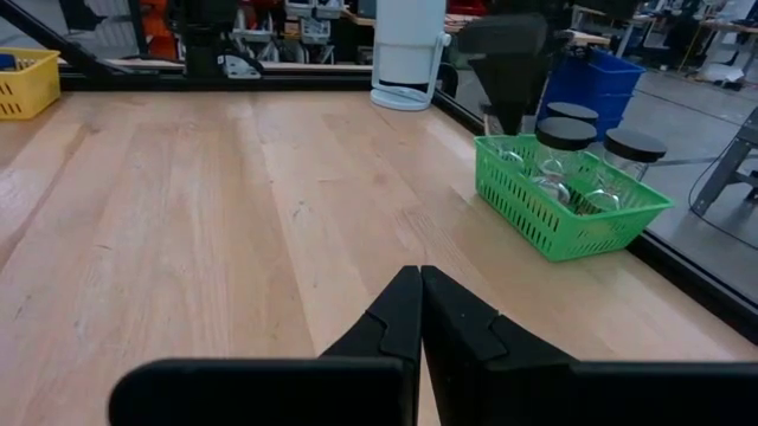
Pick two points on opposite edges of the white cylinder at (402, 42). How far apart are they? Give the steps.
Physical span ≈ 9.5 cm
Opposite edges: (374, 42), (436, 42)
Span in the image = 436 - 374 = 62 px
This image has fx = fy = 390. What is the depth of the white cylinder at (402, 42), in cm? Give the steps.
Depth = focal length * physical span / span in the image = 390 * 9.5 / 62 = 59.8 cm
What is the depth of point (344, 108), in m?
0.603
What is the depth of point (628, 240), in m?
0.340
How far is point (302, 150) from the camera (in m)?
0.457
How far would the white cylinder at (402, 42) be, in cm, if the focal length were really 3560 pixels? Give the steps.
Depth = focal length * physical span / span in the image = 3560 * 9.5 / 62 = 545.5 cm
